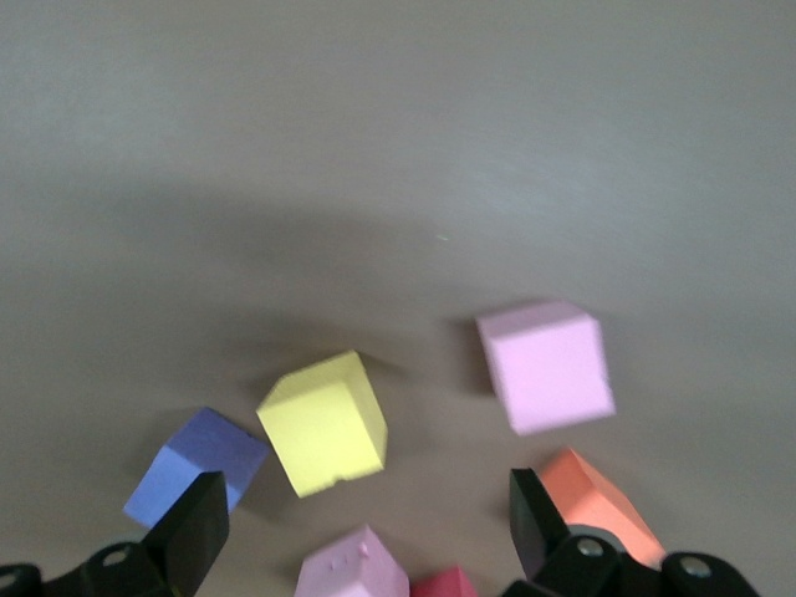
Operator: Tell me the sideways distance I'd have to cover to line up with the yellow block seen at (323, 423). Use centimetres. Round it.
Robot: left by 3 centimetres
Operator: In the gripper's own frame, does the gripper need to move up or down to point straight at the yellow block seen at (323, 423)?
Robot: down
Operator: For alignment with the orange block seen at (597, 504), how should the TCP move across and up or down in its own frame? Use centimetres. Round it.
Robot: right by 14 centimetres, down by 8 centimetres
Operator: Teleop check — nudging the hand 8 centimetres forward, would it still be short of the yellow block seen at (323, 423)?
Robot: yes
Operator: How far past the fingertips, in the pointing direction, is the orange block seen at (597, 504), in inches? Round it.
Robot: 5 inches
